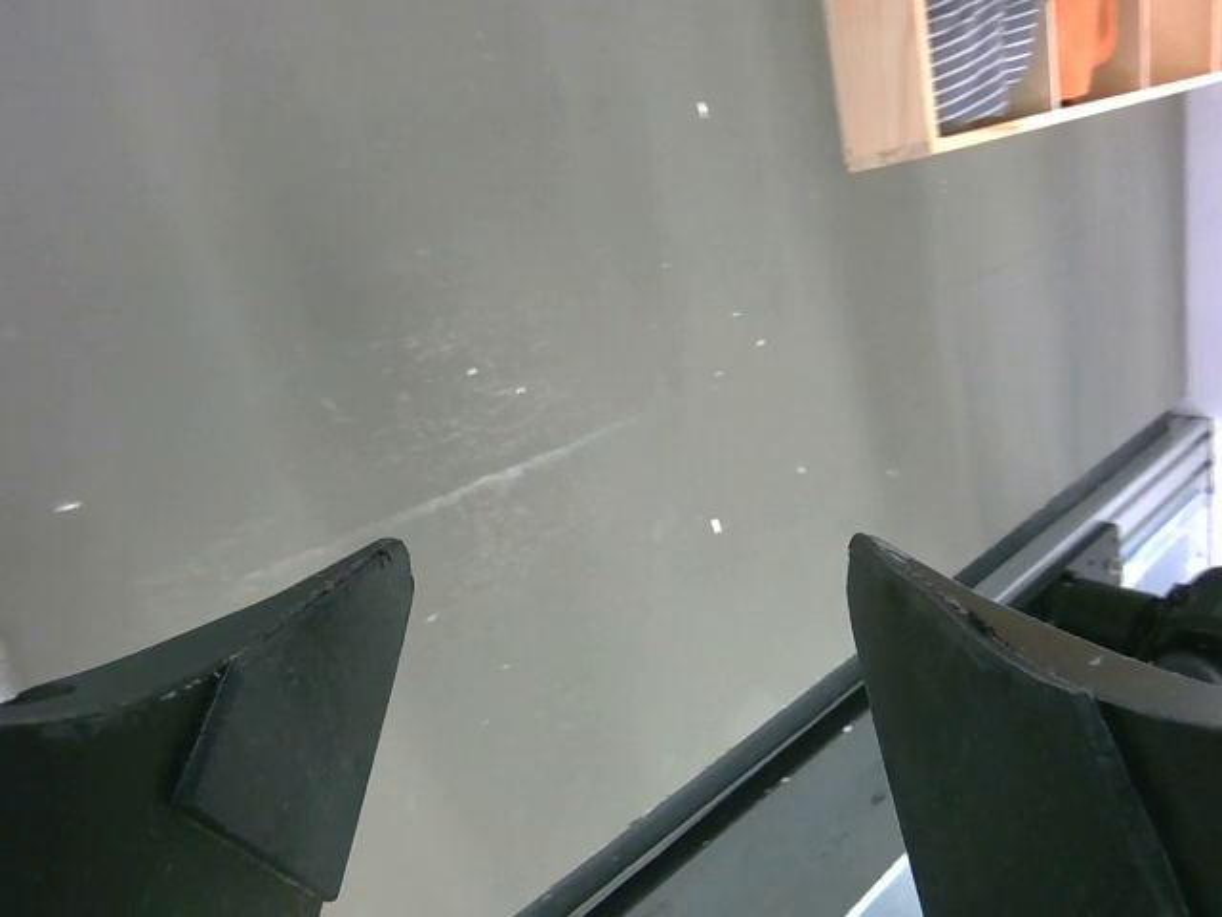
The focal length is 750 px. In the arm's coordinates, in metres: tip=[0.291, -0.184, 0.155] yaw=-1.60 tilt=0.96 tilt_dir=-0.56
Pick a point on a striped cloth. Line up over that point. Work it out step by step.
Striped cloth: pixel (982, 39)
Spot straight below the gripper: (399, 487)
Offset right in the image ≈ 0.255 m
Offset up in the image ≈ 0.195 m
Image right, in the arm's axes = (cos(yaw), sin(yaw)) = (cos(-1.60), sin(-1.60)) = (-0.029, -1.000)
Image up, in the arm's axes = (-sin(yaw), cos(yaw)) = (1.000, -0.029)
Move = offset right × image right + offset up × image up = 0.255 × (-0.029, -1.000) + 0.195 × (1.000, -0.029) = (0.188, -0.261) m
Target = tip + move = (0.291, -0.184) + (0.188, -0.261) = (0.479, -0.445) m
Distance to move = √(0.188² + (-0.261)²) = 0.322 m
Lined up already (within 0.02 m)? 0.322 ≥ 0.02, so no
